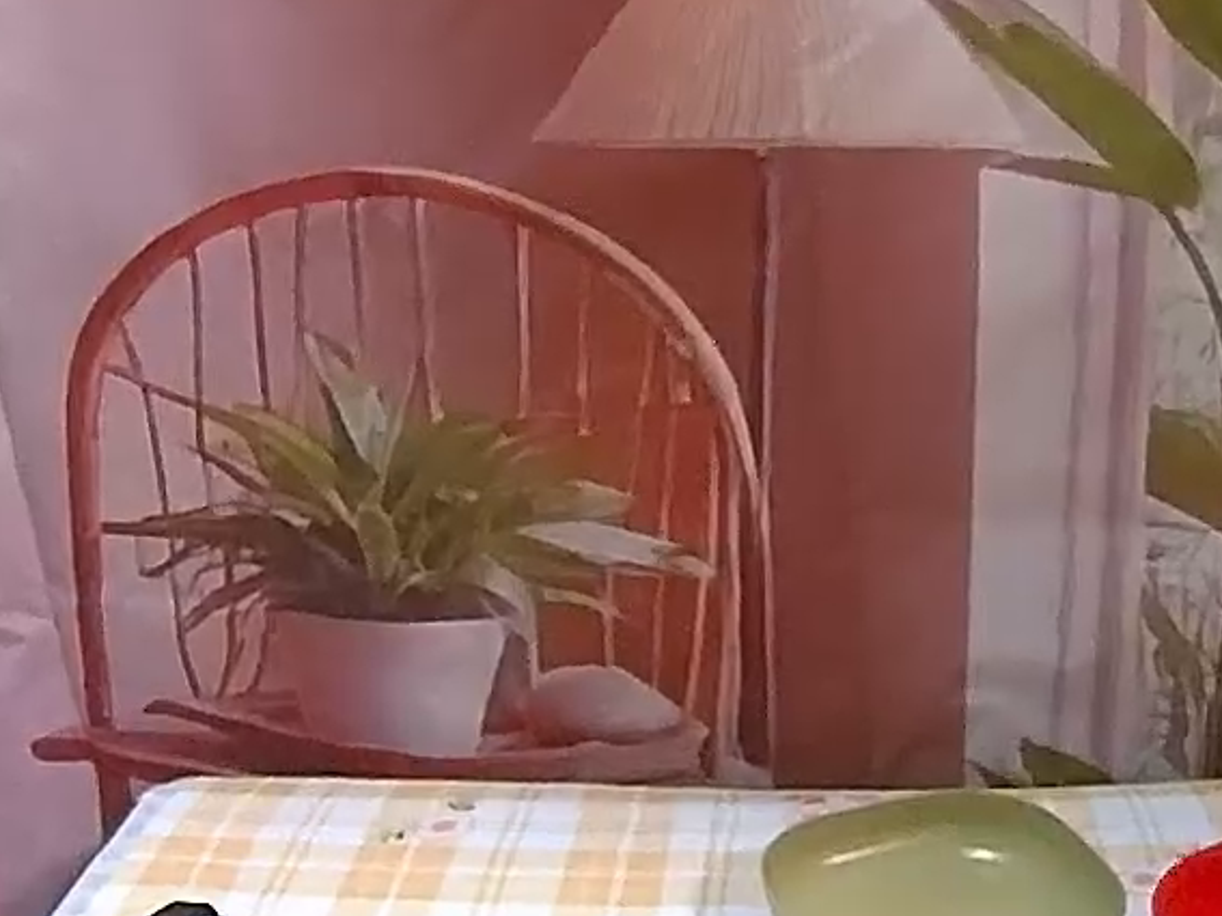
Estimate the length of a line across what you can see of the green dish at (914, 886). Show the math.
Actual size ≈ 15.9 cm
Opposite edges: (771, 898), (1122, 883)
Apparent size = sqrt((1122 - 771)^2 + (898 - 883)^2) = 351 px
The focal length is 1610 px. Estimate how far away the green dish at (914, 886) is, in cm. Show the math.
Depth = focal length * actual size / apparent size = 1610 * 15.9 / 351 = 72.9 cm
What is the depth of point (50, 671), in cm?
96.0
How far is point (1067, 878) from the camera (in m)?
0.714
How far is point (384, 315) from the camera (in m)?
0.860
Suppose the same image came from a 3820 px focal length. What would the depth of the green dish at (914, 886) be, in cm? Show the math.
Depth = focal length * actual size / apparent size = 3820 * 15.9 / 351 = 173.0 cm
